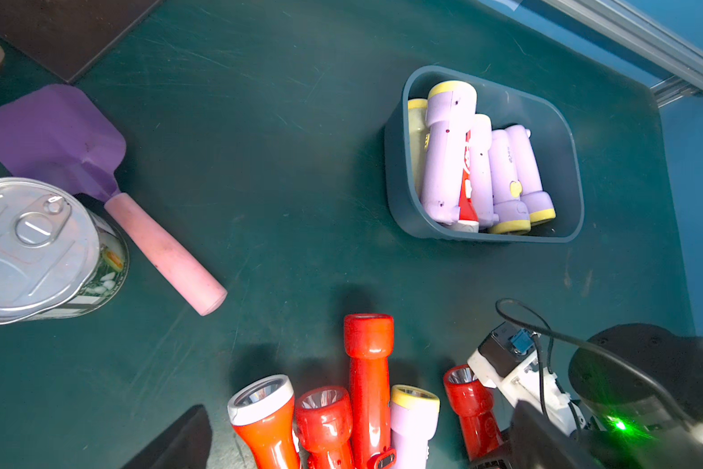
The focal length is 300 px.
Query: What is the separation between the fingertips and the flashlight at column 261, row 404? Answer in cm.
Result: Looks like 14.8 cm.
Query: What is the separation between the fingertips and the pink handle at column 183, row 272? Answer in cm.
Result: Looks like 18.3 cm.
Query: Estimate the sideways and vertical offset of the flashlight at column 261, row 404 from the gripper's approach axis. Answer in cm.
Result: It's 6.9 cm left and 10.8 cm down in the gripper's frame.
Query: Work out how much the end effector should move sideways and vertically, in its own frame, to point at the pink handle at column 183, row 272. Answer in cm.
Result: Move 13.0 cm left and 3.7 cm down.
